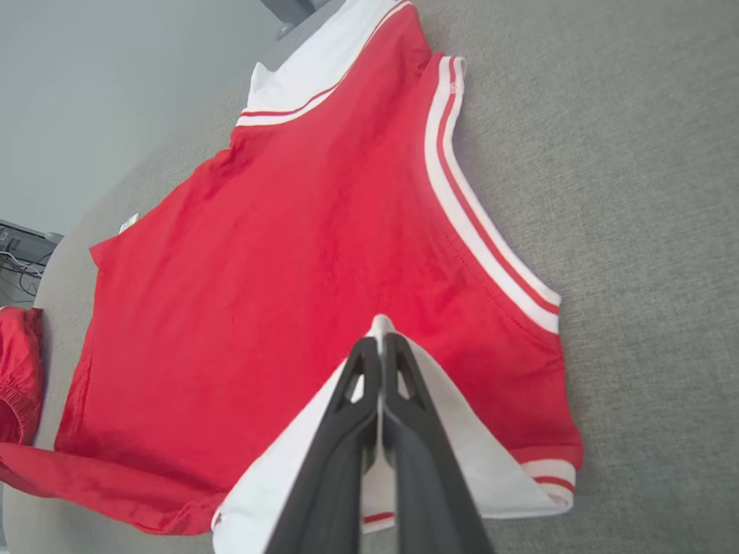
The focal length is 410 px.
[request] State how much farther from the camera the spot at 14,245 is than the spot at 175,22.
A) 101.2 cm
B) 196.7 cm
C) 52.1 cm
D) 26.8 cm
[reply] A) 101.2 cm
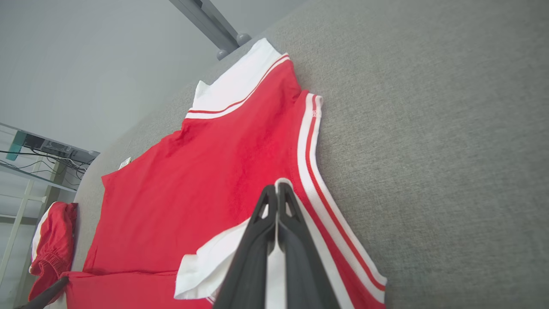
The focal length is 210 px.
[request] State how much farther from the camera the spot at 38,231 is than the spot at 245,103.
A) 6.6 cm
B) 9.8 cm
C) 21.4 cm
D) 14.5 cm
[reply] C) 21.4 cm
